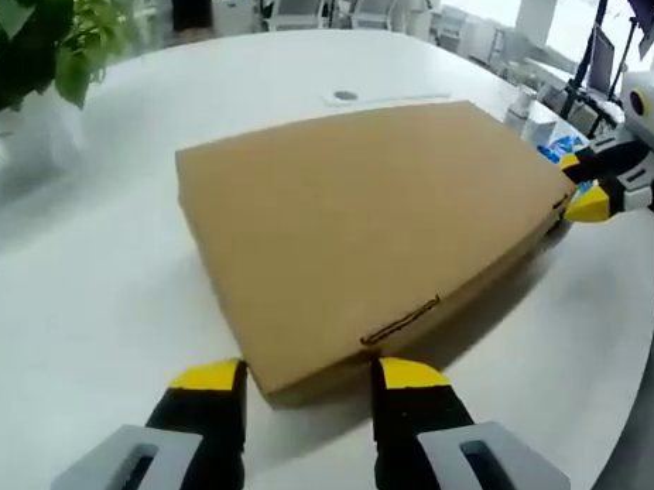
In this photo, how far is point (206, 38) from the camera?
1.994 meters

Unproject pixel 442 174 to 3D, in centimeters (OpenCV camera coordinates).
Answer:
(7.1, -4.2, 16.8)

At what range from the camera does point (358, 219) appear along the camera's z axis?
138 mm

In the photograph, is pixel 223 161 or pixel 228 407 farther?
pixel 223 161

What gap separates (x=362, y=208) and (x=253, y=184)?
56 millimetres

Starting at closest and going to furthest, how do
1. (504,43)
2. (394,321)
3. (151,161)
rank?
(394,321) → (151,161) → (504,43)

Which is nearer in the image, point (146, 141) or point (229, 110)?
point (146, 141)

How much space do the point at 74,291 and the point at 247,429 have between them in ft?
0.607

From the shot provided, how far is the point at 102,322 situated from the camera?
17.6cm

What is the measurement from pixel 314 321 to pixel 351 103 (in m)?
0.410

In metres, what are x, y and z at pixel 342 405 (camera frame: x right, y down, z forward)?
(0.011, 0.101, 0.168)

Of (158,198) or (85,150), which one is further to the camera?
(85,150)

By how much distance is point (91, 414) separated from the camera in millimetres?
131

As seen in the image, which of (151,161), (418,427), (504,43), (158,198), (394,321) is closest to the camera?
(418,427)

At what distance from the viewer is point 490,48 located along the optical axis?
3475 millimetres

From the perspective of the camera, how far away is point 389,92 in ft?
1.590

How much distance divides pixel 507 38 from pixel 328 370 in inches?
204.27

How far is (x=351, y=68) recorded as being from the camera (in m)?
0.554

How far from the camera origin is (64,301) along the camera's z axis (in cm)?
17.7

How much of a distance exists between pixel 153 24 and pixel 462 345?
320.9 centimetres

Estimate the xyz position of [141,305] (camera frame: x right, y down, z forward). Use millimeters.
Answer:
(-139, 48, 192)

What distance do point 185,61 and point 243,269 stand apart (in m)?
0.692

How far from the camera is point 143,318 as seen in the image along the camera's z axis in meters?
0.186
